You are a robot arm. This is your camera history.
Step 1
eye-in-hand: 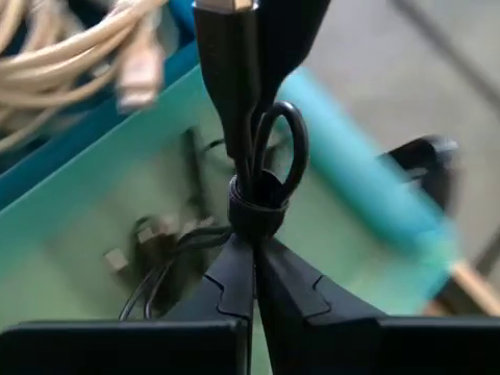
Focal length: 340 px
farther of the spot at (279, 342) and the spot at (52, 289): The spot at (52, 289)
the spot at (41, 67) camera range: 16.4 cm
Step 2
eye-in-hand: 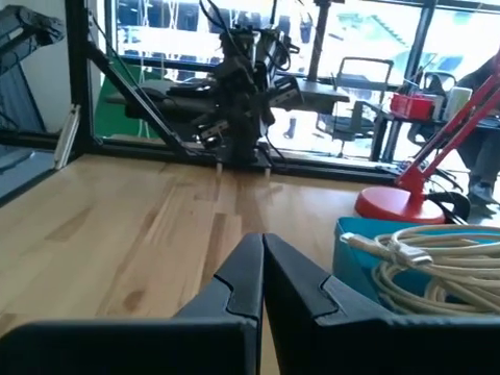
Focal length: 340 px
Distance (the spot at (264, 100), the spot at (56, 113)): 333.8 cm
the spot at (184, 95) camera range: 117.3 cm
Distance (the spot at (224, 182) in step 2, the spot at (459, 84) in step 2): 265.8 cm
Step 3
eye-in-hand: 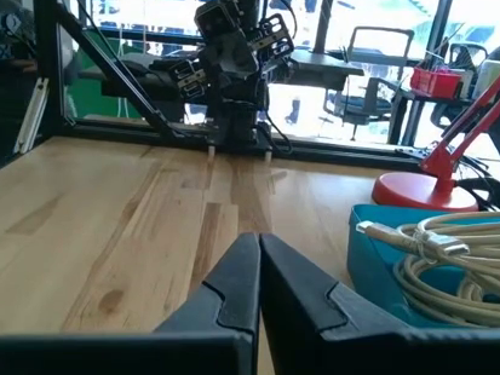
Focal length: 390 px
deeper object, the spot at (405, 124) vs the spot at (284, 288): The spot at (405, 124)
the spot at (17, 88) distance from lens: 79.0 cm
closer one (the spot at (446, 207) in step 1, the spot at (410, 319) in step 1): The spot at (410, 319) in step 1
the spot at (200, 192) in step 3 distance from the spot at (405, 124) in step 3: 311.4 cm
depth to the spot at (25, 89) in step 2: 297.1 cm
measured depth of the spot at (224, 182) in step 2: 67.9 cm
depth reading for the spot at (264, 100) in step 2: 55.7 cm
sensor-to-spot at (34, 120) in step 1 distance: 18.7 cm
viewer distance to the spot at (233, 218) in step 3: 51.4 cm
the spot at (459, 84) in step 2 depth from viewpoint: 262.5 cm
